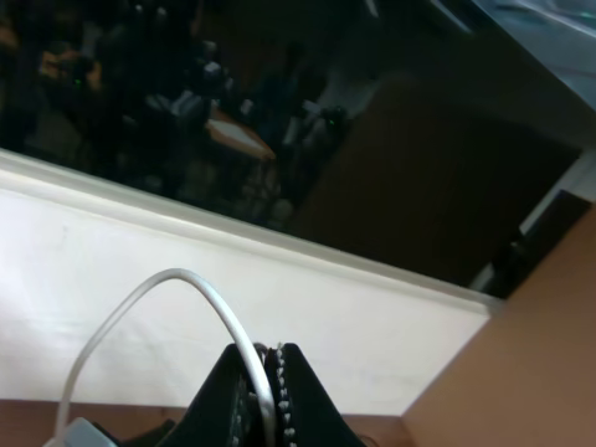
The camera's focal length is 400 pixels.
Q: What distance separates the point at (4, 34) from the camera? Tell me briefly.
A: Its depth is about 418 mm.
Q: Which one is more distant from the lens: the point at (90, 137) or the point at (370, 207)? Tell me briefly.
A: The point at (370, 207) is further.
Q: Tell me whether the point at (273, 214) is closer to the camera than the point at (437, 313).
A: yep
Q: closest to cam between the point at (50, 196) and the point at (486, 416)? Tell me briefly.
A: The point at (50, 196), it seems.
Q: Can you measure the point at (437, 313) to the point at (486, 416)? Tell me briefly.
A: Close to 259 mm.
